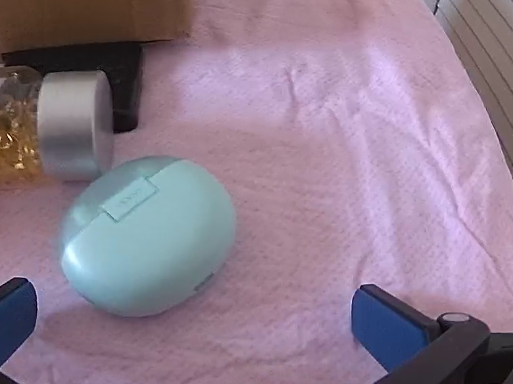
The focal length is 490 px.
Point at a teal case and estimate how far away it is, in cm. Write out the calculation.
Location: (146, 224)
Endpoints: (84, 297), (209, 173)
Size in the image = √((209 - 84)² + (297 - 173)²) = 176 px
Real size ≈ 5.4 cm
Depth = focal length × real size / size in the image = 490 × 5.4 / 176 = 15.0 cm
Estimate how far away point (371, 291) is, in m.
0.13
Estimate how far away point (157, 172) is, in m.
0.15
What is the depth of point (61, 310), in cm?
15.1
